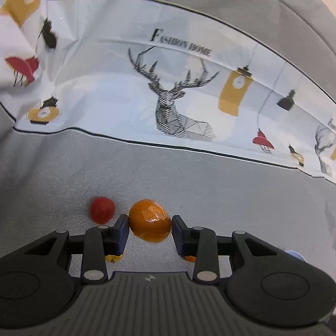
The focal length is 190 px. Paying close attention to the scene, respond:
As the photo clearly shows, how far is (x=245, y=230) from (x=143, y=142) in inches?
9.10

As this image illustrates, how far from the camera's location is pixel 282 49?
0.328 meters

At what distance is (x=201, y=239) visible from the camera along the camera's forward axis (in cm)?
9.1

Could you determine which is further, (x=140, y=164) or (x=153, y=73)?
(x=153, y=73)

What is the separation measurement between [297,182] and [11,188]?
60.1 centimetres

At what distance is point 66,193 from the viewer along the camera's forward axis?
8.77 inches

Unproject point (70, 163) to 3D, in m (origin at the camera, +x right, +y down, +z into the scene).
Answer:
(-0.134, -0.007, 0.242)

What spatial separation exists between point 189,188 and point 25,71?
0.310 m

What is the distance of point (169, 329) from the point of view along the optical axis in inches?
1.46

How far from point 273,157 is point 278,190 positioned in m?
0.092

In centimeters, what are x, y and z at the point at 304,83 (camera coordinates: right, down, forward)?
(38.0, -22.9, 39.0)

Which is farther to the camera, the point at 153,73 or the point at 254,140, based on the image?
the point at 254,140

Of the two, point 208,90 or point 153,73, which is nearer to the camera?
point 153,73

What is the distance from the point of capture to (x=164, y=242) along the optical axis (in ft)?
0.812

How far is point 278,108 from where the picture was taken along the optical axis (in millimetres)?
450

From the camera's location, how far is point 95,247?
0.076 m

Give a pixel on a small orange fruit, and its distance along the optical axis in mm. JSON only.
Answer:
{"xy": [150, 220], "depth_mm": 139}

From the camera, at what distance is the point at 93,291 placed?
0.049m
